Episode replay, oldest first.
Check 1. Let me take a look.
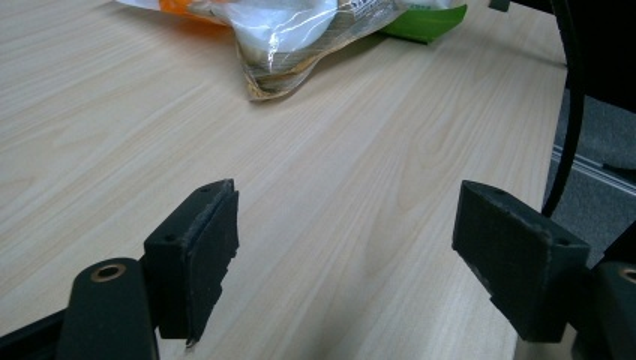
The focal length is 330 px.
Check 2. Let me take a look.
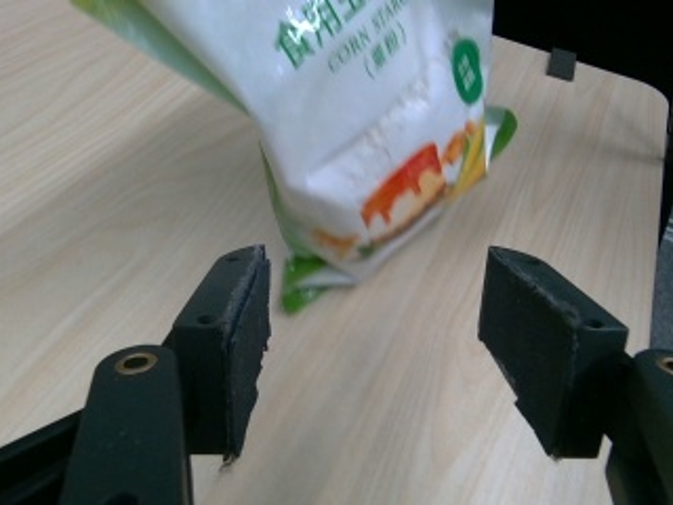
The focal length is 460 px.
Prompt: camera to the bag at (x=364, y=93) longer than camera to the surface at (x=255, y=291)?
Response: yes

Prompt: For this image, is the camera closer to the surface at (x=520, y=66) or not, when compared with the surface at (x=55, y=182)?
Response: no

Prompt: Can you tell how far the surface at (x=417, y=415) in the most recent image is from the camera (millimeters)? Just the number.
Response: 179

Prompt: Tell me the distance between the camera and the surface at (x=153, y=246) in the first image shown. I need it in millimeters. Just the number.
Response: 66

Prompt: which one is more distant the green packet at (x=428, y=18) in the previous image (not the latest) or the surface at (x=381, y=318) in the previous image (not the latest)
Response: green packet at (x=428, y=18) in the previous image (not the latest)

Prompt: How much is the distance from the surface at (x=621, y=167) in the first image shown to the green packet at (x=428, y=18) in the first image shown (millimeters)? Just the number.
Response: 1286

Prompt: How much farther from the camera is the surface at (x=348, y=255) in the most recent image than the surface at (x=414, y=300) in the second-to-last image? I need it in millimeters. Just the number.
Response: 44

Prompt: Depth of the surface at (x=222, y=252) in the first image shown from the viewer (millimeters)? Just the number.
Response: 87

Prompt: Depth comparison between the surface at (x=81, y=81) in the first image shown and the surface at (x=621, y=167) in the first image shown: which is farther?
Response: surface at (x=621, y=167) in the first image shown

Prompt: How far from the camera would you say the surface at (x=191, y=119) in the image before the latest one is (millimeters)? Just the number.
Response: 206

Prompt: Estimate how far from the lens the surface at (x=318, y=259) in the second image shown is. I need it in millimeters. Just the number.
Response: 201

